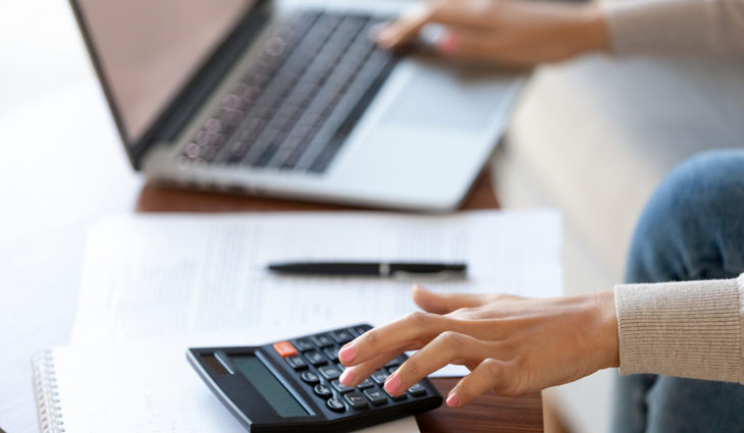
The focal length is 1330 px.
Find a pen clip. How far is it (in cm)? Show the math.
Position in the image: (428, 275)
Edge pixels: (389, 275), (465, 275)
Span in the image = 465 - 389 = 76 px
Real span: about 4.9 cm
Distance from the camera = focal length * real span / span in the image = 1330 * 4.9 / 76 = 85.8 cm
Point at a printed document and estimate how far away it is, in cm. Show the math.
Position in the image: (251, 295)
Edge pixels: (84, 283), (556, 247)
Span in the image = sqrt((556 - 84)^2 + (283 - 247)^2) = 473 px
Real span: about 30.9 cm
Distance from the camera = focal length * real span / span in the image = 1330 * 30.9 / 473 = 86.9 cm
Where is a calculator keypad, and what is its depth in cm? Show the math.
Position in the image: (330, 371)
Edge pixels: (275, 347), (423, 395)
Span in the image = sqrt((423 - 275)^2 + (395 - 347)^2) = 156 px
Real span: about 8.7 cm
Distance from the camera = focal length * real span / span in the image = 1330 * 8.7 / 156 = 74.2 cm
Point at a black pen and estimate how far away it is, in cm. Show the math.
Position in the image: (367, 268)
Edge pixels: (267, 268), (467, 268)
Span in the image = 467 - 267 = 200 px
Real span: about 12.9 cm
Distance from the camera = focal length * real span / span in the image = 1330 * 12.9 / 200 = 85.8 cm
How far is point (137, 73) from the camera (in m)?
0.938
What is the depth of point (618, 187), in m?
1.200
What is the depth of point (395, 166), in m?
0.948
